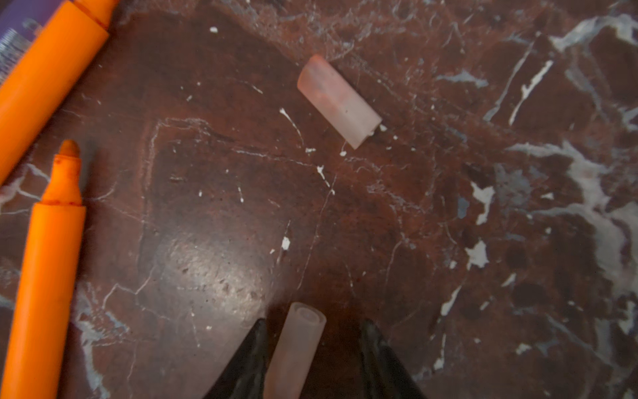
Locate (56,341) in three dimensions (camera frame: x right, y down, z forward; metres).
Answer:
(-0.109, 0.056, 0.096)

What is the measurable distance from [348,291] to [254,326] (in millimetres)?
41

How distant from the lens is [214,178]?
0.333 ft

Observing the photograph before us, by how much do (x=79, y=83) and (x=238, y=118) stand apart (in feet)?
0.254

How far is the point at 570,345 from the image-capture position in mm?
94

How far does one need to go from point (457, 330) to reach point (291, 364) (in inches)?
2.81

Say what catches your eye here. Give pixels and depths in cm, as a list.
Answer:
- pale pen cap [296,348]: 9.2 cm

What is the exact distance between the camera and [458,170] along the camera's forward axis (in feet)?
0.321

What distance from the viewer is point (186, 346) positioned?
10.0 cm

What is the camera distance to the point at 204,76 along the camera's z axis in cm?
10.3

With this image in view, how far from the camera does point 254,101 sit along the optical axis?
102mm

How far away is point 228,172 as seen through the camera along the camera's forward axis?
101 mm

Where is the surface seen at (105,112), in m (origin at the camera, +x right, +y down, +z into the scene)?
(-0.095, -0.039, 0.104)

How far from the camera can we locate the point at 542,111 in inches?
3.84

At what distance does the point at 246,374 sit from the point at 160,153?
0.303ft
